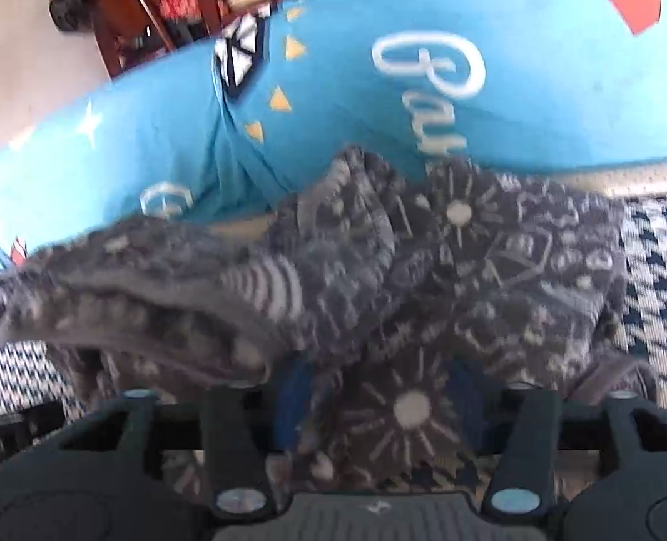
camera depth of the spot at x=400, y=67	330 mm
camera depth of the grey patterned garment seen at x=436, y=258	265 mm
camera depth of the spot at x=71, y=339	239 mm
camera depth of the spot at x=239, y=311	163 mm
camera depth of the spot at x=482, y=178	294 mm
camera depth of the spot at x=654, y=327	224 mm
